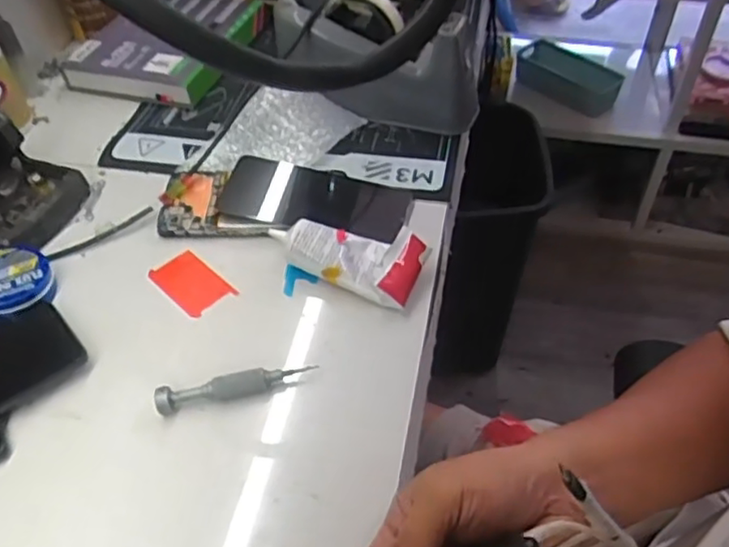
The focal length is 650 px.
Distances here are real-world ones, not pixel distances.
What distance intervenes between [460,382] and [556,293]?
1.157 ft

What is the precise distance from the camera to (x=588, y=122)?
141.7cm

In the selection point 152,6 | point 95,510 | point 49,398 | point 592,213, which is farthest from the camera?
point 592,213

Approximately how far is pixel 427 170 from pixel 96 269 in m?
0.298

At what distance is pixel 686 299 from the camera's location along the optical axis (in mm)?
1445

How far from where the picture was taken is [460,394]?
1.313 metres

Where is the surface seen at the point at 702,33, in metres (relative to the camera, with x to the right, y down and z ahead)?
(0.620, -0.440, 1.164)

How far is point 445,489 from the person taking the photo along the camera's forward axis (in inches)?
13.36

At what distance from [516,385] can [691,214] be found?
2.092 feet

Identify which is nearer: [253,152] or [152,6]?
[152,6]

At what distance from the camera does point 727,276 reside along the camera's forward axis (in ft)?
4.825

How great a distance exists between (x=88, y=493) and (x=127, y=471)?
0.025 m

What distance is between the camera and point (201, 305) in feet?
1.683

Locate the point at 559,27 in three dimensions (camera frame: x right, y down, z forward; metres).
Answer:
(0.695, -0.876, 2.284)

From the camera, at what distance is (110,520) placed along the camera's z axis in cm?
40.1

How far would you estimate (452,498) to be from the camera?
0.334 metres

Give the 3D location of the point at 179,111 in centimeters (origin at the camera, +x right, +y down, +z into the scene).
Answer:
(-19.4, -17.0, 68.8)

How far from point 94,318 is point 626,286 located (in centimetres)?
128.9

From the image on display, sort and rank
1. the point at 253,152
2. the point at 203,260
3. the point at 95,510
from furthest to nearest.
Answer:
the point at 253,152
the point at 203,260
the point at 95,510

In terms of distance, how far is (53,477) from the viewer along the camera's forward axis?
42.6 cm

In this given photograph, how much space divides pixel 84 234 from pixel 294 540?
12.84 inches

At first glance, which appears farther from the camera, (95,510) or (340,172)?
(340,172)

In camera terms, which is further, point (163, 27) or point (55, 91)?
point (55, 91)
